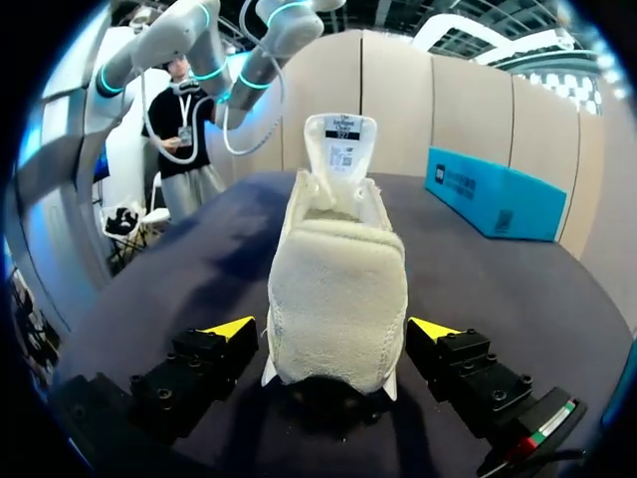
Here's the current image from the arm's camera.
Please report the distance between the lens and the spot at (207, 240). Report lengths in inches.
The depth is 11.9 inches.
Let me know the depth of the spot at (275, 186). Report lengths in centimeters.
I'd say 60.0 centimeters.
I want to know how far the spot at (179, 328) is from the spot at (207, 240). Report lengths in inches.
About 7.3 inches, straight-line.
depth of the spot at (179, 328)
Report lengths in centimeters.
The spot at (179, 328) sits about 15.1 centimeters away.
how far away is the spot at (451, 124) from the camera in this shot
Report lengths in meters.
Somewhere near 1.397 meters.
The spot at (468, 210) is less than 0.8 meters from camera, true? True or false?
true
